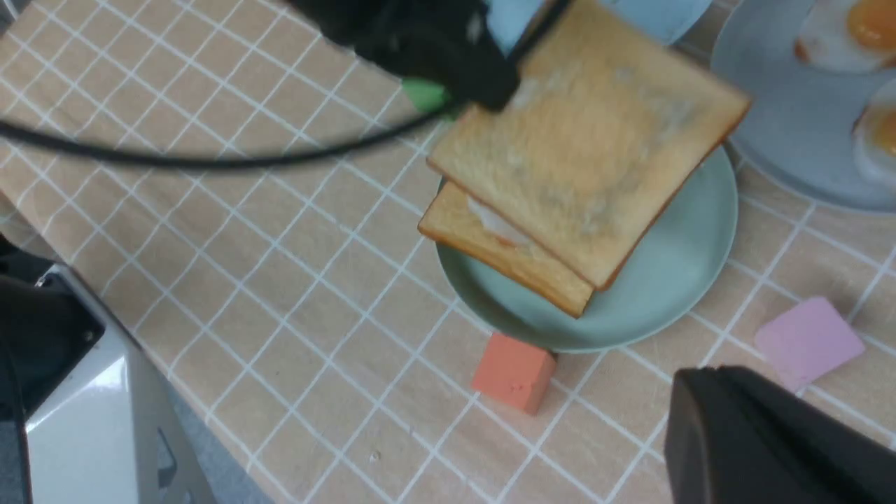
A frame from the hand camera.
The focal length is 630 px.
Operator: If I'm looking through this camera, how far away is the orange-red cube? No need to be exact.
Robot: About 0.36m from the camera.
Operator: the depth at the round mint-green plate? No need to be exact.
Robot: Around 0.39m.
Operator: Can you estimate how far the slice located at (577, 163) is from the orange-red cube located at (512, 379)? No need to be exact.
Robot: My estimate is 0.13m.
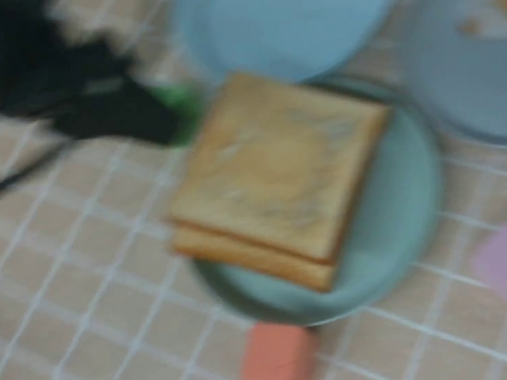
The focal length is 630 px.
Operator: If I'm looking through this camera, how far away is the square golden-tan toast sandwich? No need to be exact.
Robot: About 0.42m from the camera.
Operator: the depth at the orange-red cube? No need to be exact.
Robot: Around 0.39m.
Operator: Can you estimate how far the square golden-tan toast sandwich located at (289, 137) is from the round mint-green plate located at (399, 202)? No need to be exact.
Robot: My estimate is 0.09m.
